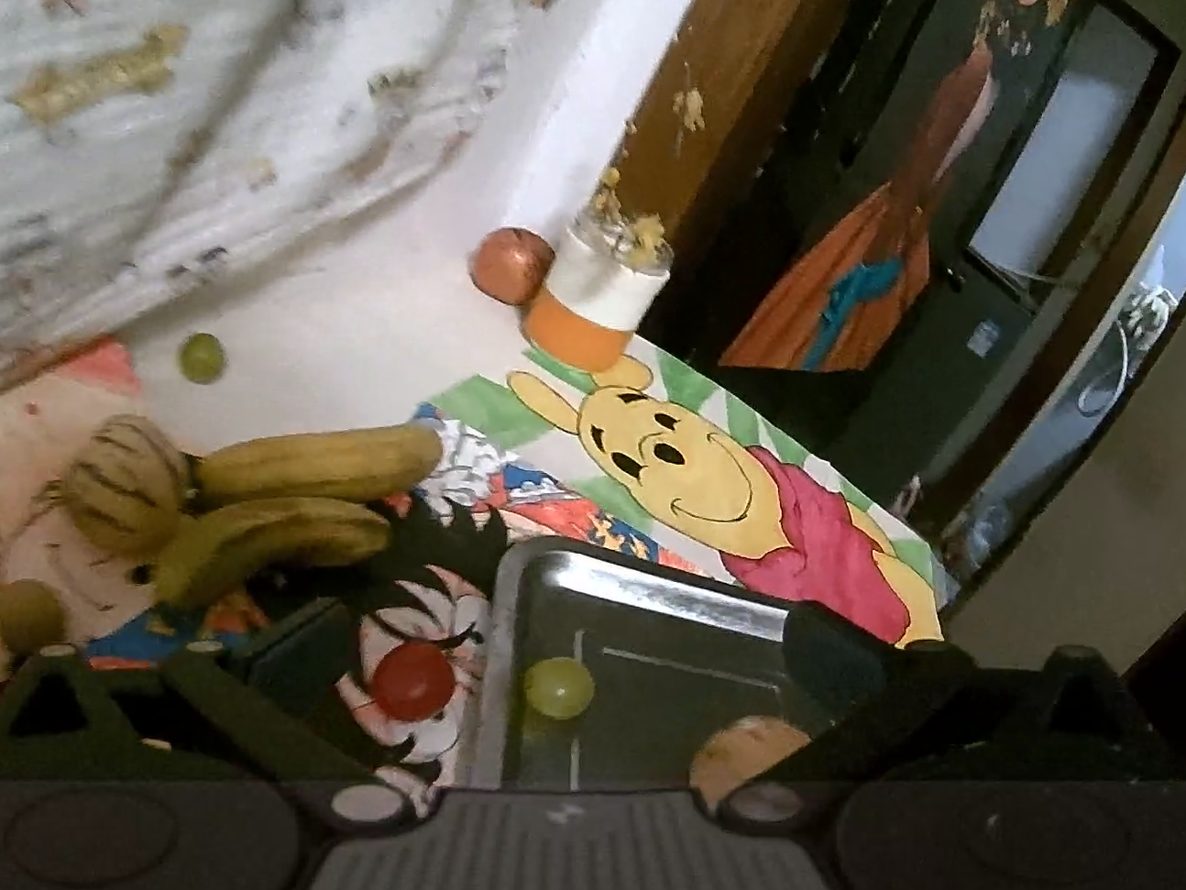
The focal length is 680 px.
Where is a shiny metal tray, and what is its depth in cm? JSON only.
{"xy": [685, 655], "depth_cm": 32.0}
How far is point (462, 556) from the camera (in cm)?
31.7
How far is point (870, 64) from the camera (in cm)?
64.3
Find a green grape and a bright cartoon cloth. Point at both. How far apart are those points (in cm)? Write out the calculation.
Green grape: pixel (557, 685), depth ≈ 25.6 cm
Bright cartoon cloth: pixel (827, 565), depth ≈ 45.3 cm
Gap across the image ≈ 18.8 cm
Depth gap = 45.3 − 25.6 = 19.7 cm
Straight-line distance = √(gap across the image² + depth gap²) = √(18.8² + 19.7²) = 27.2 cm
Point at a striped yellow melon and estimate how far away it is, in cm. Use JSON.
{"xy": [125, 490], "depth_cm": 20.5}
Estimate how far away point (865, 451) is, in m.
1.832
